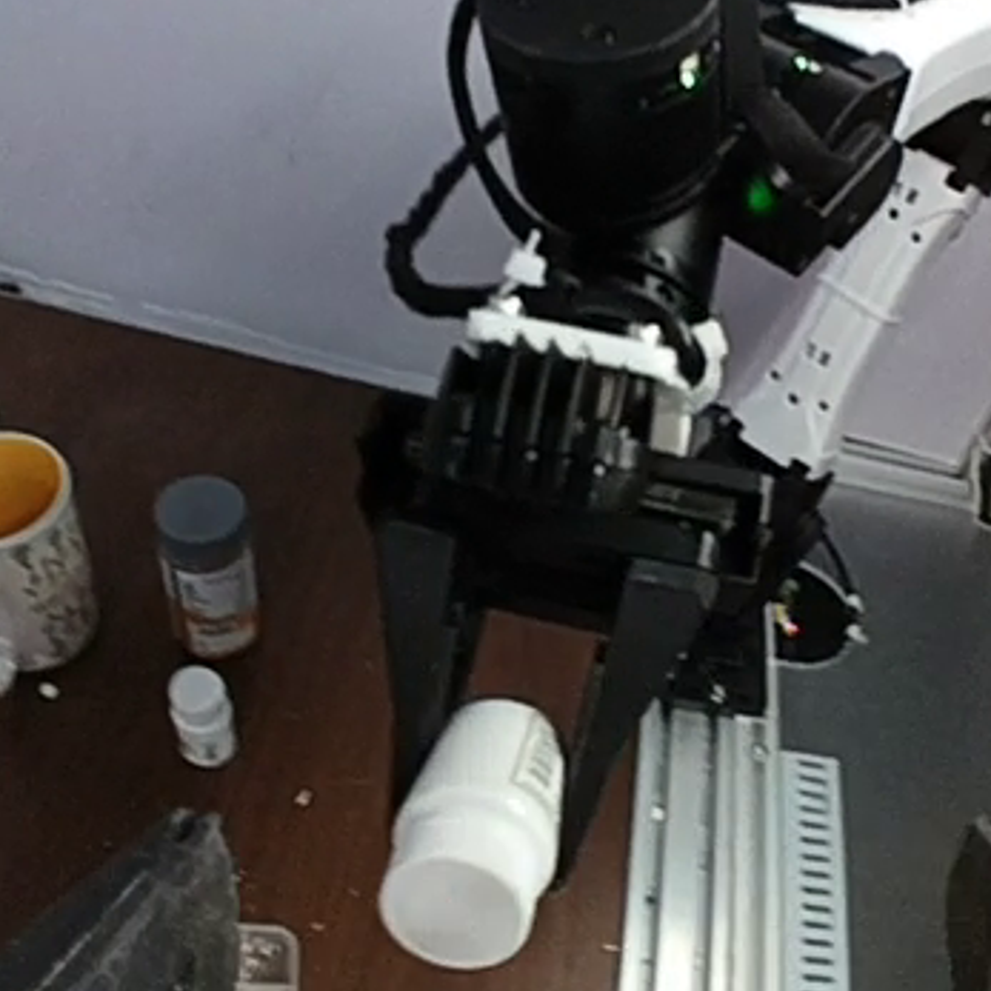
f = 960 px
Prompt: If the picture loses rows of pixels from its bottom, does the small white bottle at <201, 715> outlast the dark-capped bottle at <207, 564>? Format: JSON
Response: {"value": "no"}

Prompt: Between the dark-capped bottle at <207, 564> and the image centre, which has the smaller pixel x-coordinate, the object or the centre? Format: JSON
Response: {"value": "the object"}

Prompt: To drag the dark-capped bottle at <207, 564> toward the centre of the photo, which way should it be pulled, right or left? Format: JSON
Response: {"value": "right"}

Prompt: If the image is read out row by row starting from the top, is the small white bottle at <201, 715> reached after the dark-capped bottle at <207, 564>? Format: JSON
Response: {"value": "yes"}

